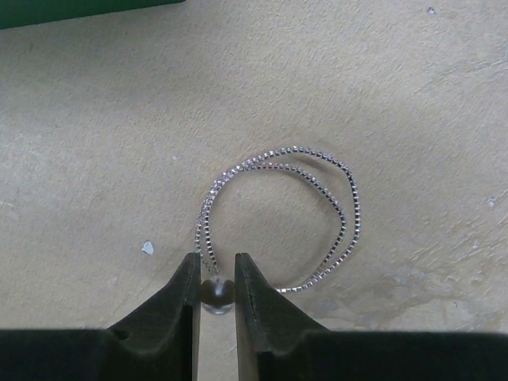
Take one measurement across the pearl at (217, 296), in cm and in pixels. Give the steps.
Actual size ≈ 1.7 cm
Endpoints: (217, 275), (217, 314)
Apparent size = 314 - 275 = 39 px
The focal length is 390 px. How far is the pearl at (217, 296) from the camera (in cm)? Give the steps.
Depth = focal length · actual size / apparent size = 390 · 1.7 / 39 = 17.0 cm
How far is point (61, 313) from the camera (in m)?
0.175
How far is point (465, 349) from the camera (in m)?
0.033
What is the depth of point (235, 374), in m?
0.187
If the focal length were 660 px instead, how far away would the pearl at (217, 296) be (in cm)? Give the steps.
Depth = focal length · actual size / apparent size = 660 · 1.7 / 39 = 28.8 cm
